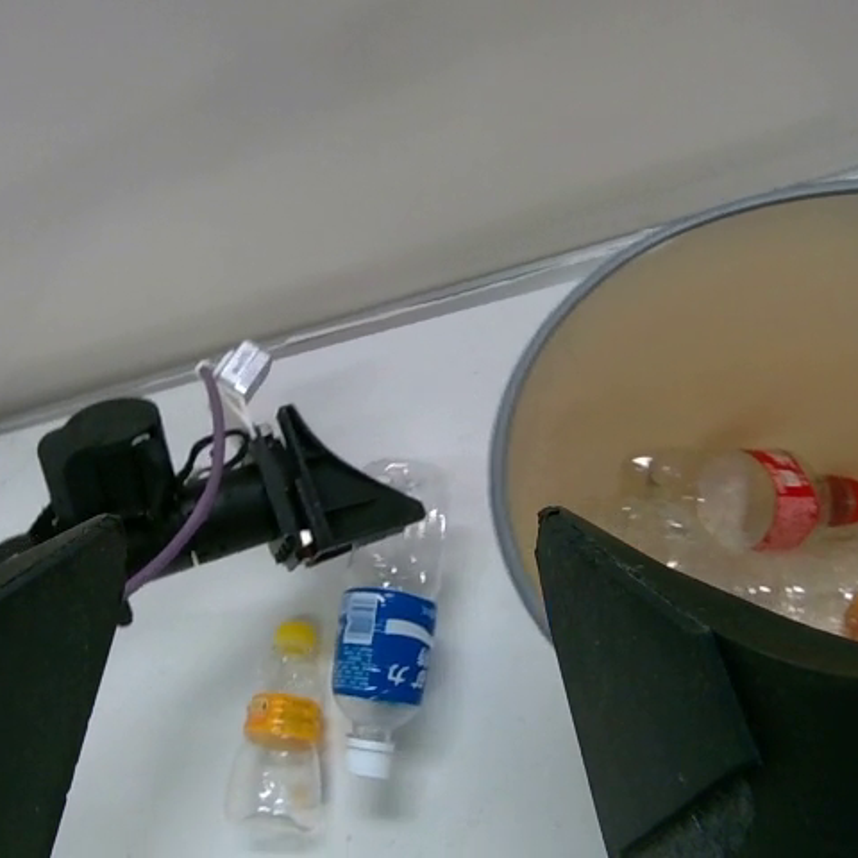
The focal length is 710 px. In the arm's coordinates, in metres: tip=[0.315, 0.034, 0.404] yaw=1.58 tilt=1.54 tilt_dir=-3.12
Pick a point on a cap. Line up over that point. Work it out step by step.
Cap: at (370, 758)
Spot straight below the gripper: (633, 818)
Gap right in the picture ~ -0.155 m
Gap up in the picture ~ 0.043 m
Picture right, in the arm's axes = (cos(yaw), sin(yaw)) = (cos(1.58), sin(1.58)) = (-0.009, 1.000)
Picture up, in the arm's axes = (-sin(yaw), cos(yaw)) = (-1.000, -0.009)
Move = gap right * picture right + gap up * picture up = -0.155 * (-0.009, 1.000) + 0.043 * (-1.000, -0.009) = (-0.042, -0.155) m
New position = tip + move = (0.315, 0.034) + (-0.042, -0.155) = (0.273, -0.121) m
Distance to move = sqrt((-0.042)**2 + (-0.155)**2) = 0.161 m
Lined up to begin with (within 0.02 m)? 0.161 >= 0.02, so no
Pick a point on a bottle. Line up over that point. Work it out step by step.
Bottle: at (385, 630)
Spot straight below the gripper: (633, 818)
Gap right in the picture ~ -0.126 m
Gap up in the picture ~ 0.116 m
Picture right, in the arm's axes = (cos(yaw), sin(yaw)) = (cos(1.58), sin(1.58)) = (-0.009, 1.000)
Picture up, in the arm's axes = (-sin(yaw), cos(yaw)) = (-1.000, -0.009)
Move = gap right * picture right + gap up * picture up = -0.126 * (-0.009, 1.000) + 0.116 * (-1.000, -0.009) = (-0.115, -0.127) m
New position = tip + move = (0.315, 0.034) + (-0.115, -0.127) = (0.200, -0.093) m
Distance to move = sqrt((-0.115)**2 + (-0.127)**2) = 0.171 m
Lined up to begin with (within 0.02 m)? 0.171 >= 0.02, so no
